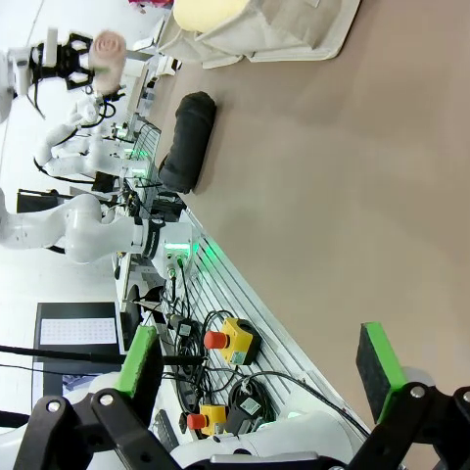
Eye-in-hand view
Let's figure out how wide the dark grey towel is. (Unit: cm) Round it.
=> 7cm.
